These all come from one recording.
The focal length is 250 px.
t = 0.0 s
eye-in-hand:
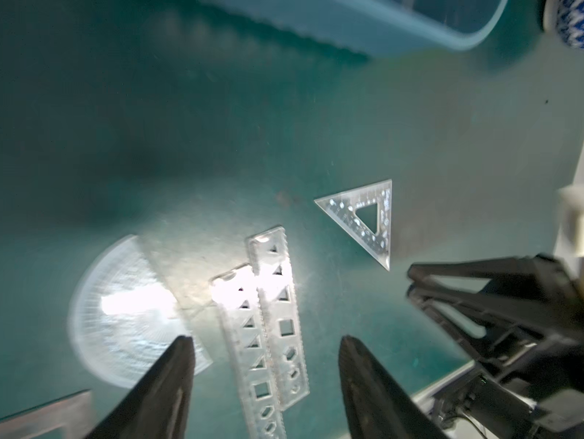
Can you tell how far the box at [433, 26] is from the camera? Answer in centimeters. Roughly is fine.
13

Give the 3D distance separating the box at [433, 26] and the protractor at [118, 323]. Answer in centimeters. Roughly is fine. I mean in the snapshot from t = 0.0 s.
23

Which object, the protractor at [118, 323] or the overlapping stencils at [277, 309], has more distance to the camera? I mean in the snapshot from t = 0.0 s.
overlapping stencils

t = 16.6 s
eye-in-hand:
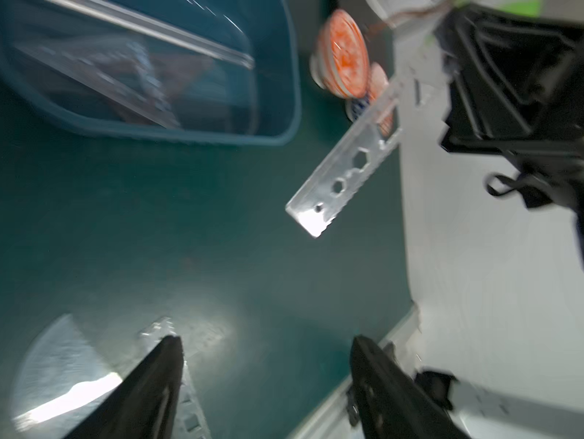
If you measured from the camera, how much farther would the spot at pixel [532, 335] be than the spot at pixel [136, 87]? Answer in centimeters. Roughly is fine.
44

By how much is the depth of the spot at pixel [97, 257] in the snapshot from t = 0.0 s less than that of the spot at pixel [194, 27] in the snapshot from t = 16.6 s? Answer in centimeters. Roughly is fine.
11

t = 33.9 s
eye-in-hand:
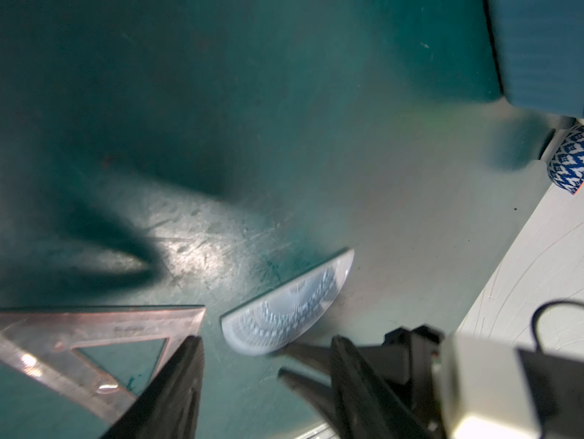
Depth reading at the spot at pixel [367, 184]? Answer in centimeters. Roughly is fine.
16

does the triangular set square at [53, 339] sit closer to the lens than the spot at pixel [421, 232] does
Yes.

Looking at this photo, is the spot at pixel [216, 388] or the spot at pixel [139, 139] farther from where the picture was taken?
spot at pixel [216, 388]

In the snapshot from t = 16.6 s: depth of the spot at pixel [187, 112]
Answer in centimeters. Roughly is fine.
24

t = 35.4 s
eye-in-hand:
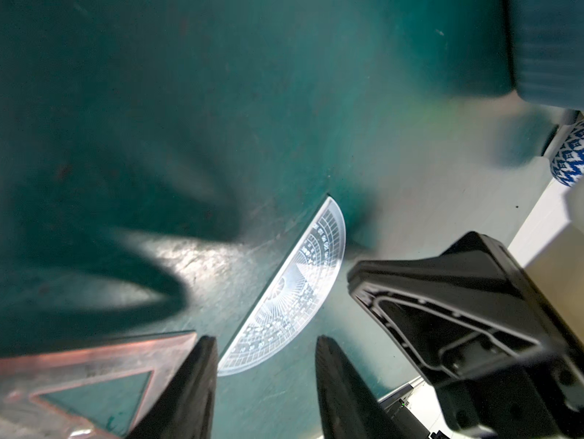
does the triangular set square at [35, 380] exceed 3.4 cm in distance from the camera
Yes.

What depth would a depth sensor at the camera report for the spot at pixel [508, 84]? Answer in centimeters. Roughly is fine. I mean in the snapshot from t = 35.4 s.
22

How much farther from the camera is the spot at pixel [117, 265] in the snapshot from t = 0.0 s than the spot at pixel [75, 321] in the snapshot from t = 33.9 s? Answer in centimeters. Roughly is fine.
5

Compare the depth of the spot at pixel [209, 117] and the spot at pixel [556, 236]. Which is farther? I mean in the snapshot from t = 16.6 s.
spot at pixel [556, 236]

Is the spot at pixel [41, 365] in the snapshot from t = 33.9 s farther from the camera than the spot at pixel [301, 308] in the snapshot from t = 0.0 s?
No.

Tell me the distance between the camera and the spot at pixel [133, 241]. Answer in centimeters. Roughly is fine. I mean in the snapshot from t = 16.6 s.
20

